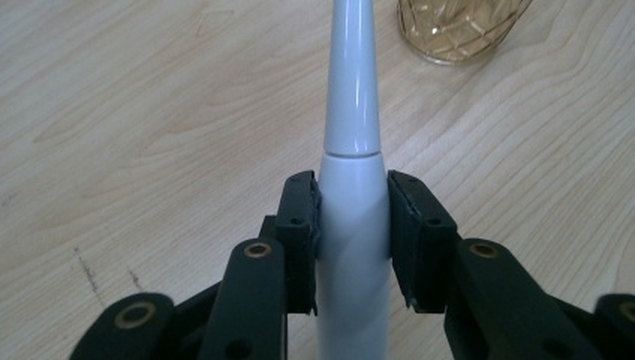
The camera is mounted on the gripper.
Report the depth value at the spot at 601,18.
A. 11.2 cm B. 38.8 cm C. 20.8 cm
C. 20.8 cm
The spot at 23,84 is how far from the camera?
A. 40.7 cm B. 22.3 cm
B. 22.3 cm
Identify whichever of the spot at 259,141 and the spot at 370,107 lies farther from the camera.
A. the spot at 370,107 B. the spot at 259,141
B. the spot at 259,141
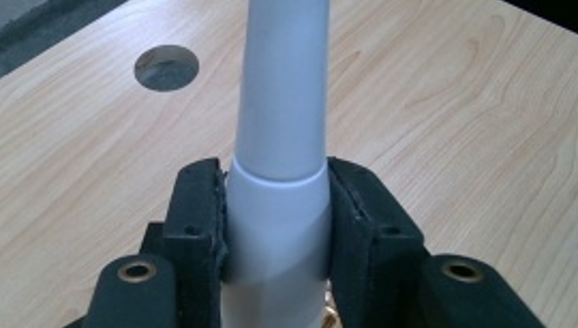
Report the depth value at the spot at 534,39.
A. 39.6 cm B. 55.8 cm C. 78.8 cm D. 28.0 cm
A. 39.6 cm
The spot at 388,290 is how far from the camera?
A. 8.0 cm B. 5.4 cm
A. 8.0 cm
Identify whichever of the spot at 444,174 and the spot at 3,286 lies farther from the camera.
A. the spot at 3,286 B. the spot at 444,174
B. the spot at 444,174
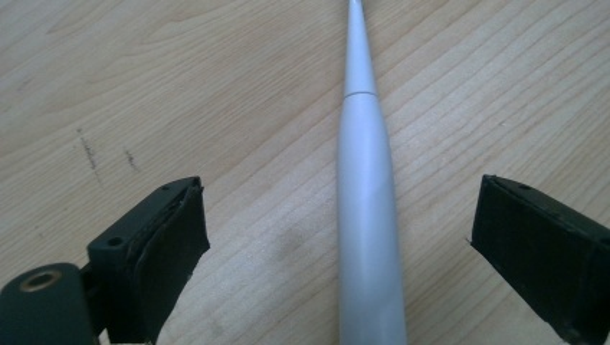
Report the depth value at the spot at 262,117.
A. 78.1 cm B. 16.5 cm C. 27.7 cm D. 46.5 cm
B. 16.5 cm
The spot at 229,29 is how far from the camera?
A. 18.3 cm B. 8.9 cm C. 2.1 cm D. 4.4 cm
A. 18.3 cm
Identify whichever of the spot at 143,296 and the spot at 276,157 lies farther from the camera.
A. the spot at 276,157 B. the spot at 143,296
A. the spot at 276,157
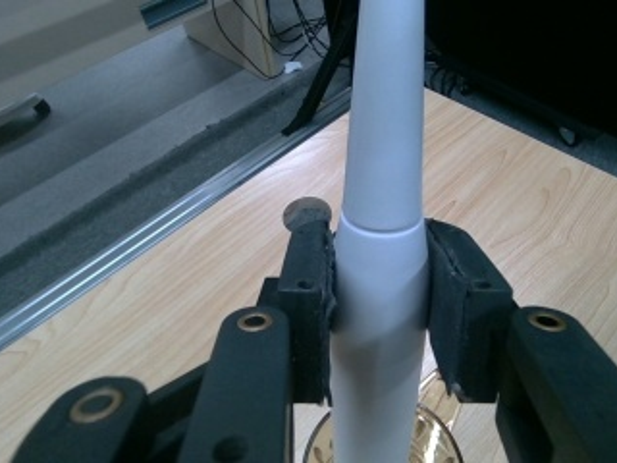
Report the depth value at the spot at 174,147.
A. 85.1 cm B. 143.8 cm C. 29.8 cm D. 50.3 cm
B. 143.8 cm
The spot at 573,203 is how far from the camera?
A. 39.3 cm B. 22.6 cm
A. 39.3 cm
Identify whichever of the spot at 216,166 and the spot at 371,220 lies farther from the camera.
A. the spot at 216,166 B. the spot at 371,220
A. the spot at 216,166
